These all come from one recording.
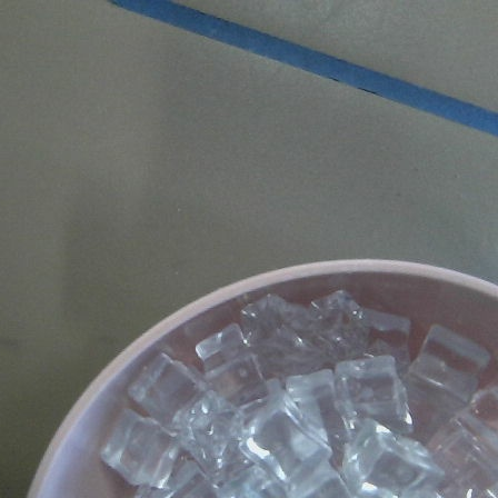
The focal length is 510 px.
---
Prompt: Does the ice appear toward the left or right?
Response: Left.

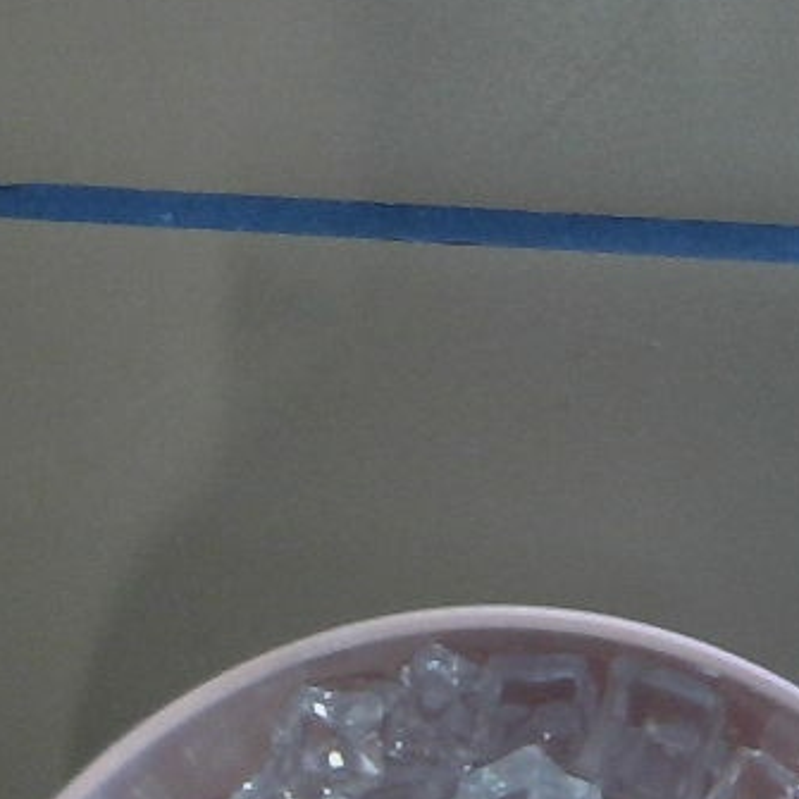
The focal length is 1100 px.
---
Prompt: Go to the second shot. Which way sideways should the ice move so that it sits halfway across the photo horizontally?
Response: Left.

